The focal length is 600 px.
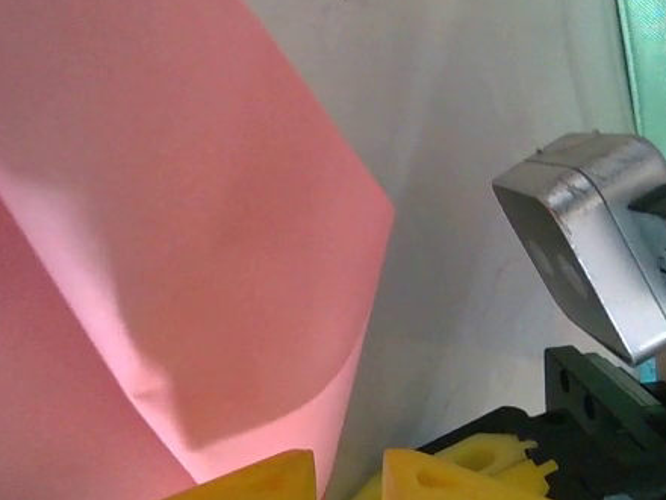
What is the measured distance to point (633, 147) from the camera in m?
0.108

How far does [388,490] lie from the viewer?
83 mm

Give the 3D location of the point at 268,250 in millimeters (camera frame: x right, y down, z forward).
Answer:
(-14, 0, 127)

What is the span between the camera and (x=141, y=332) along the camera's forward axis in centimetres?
10.3

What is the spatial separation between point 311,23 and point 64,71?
62mm

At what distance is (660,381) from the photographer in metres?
0.148

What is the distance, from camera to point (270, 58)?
4.91 inches

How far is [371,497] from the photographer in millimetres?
148

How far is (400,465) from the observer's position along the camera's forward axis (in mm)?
83

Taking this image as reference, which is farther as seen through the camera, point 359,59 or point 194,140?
point 359,59

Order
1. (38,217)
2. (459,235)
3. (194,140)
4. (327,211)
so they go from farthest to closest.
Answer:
(459,235) > (327,211) > (194,140) > (38,217)

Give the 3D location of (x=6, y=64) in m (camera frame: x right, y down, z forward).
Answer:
(-0.046, -0.026, 0.084)

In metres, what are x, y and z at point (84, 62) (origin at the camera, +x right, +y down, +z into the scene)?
(-0.039, -0.029, 0.093)

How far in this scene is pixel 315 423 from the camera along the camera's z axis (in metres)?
0.142

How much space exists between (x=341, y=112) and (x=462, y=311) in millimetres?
91

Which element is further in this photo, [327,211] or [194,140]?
[327,211]

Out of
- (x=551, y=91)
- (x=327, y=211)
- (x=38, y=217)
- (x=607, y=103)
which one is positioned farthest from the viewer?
(x=607, y=103)

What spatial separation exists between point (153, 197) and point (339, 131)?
56mm

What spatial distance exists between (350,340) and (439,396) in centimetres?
5.7

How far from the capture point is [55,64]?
89 millimetres

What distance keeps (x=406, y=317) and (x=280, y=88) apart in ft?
0.257

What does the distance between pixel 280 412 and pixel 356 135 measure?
0.229ft

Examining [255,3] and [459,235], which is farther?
[459,235]
